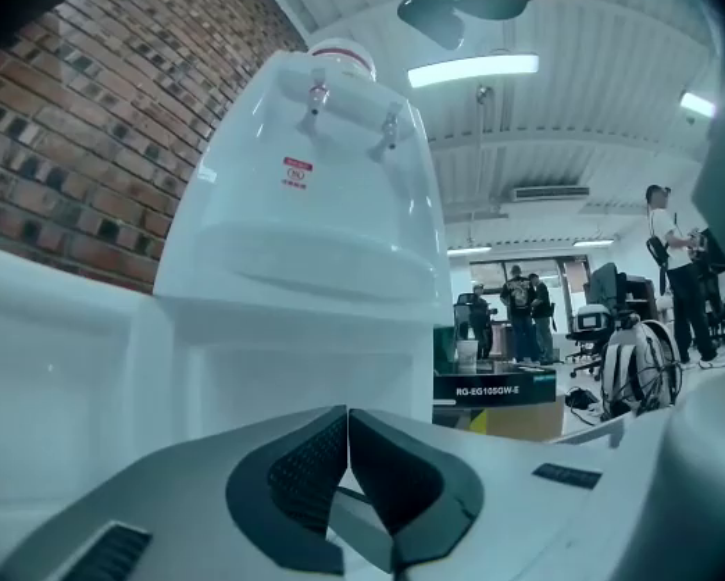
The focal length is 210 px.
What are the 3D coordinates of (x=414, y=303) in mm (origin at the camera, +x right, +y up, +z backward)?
(51, -13, -201)

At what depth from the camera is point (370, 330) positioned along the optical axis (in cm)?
21.5

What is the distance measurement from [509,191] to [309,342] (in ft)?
13.228

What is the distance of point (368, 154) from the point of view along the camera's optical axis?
0.267m

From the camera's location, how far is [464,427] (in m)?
0.520

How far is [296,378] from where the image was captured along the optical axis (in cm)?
17.3

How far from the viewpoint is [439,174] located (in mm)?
2784

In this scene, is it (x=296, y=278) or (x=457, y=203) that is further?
(x=457, y=203)

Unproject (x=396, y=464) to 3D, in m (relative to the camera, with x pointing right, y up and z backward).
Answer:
(0.013, -0.066, -0.065)

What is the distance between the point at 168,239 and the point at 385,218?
0.725 feet

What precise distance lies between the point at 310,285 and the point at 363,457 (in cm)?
11.3

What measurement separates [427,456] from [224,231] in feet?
0.540

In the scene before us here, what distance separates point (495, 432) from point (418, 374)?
1.554ft

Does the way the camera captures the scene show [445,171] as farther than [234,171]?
Yes

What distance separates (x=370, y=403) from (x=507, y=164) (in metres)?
3.593

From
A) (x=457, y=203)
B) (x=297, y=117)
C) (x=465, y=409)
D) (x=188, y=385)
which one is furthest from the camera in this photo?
(x=457, y=203)

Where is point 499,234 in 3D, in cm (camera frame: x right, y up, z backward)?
(295.8, 122.9, -404.8)

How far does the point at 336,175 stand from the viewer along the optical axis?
232 mm

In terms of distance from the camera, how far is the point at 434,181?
0.280 meters

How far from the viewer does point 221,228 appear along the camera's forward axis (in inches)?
4.88

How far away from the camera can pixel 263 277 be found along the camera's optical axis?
0.136 metres

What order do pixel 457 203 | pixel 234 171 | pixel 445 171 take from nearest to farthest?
1. pixel 234 171
2. pixel 445 171
3. pixel 457 203

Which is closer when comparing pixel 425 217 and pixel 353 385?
pixel 353 385
